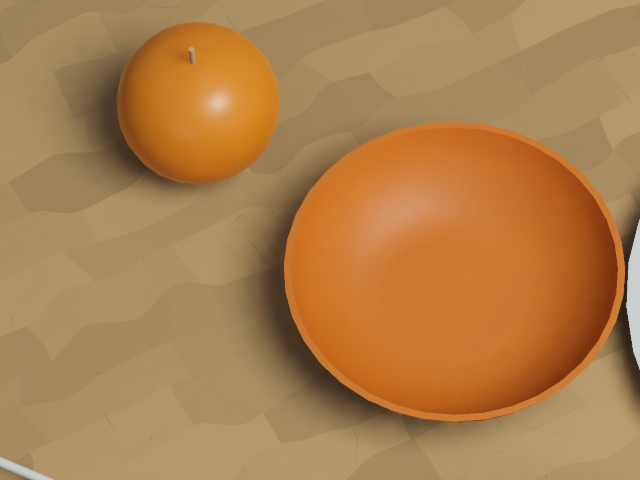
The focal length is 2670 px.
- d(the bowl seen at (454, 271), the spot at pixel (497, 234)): 26 mm
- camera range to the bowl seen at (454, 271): 1147 mm
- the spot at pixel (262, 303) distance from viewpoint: 1147 mm
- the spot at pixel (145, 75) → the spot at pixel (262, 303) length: 110 mm
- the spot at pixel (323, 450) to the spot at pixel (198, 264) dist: 104 mm
